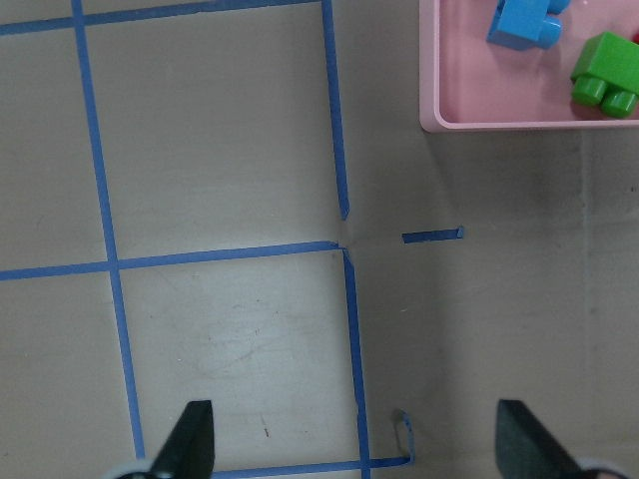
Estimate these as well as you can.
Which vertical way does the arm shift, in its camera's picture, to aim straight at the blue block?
up
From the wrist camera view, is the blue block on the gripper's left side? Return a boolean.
false
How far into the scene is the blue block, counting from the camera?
approx. 407mm
